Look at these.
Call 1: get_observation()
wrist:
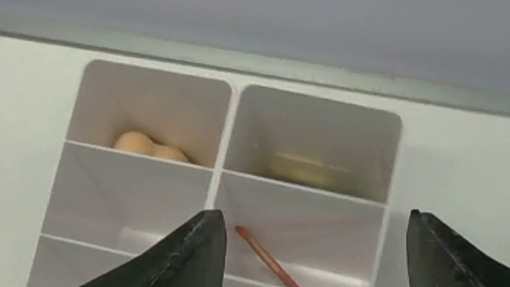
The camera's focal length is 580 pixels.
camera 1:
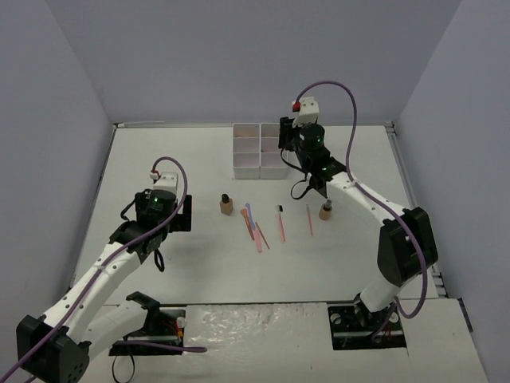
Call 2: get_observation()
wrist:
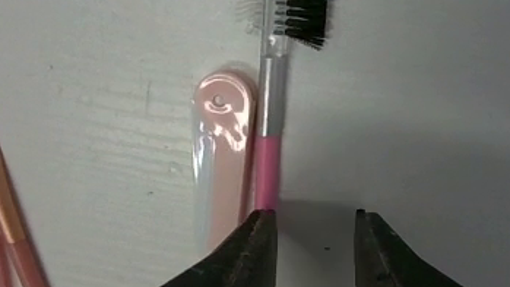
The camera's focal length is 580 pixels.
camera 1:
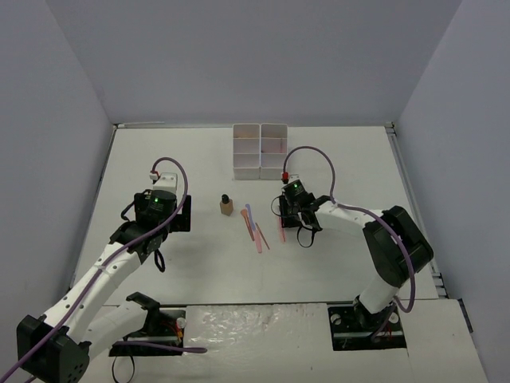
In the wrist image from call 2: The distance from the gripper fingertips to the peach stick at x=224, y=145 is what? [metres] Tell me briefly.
roughly 0.03 m
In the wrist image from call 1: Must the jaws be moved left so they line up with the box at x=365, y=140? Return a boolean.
false
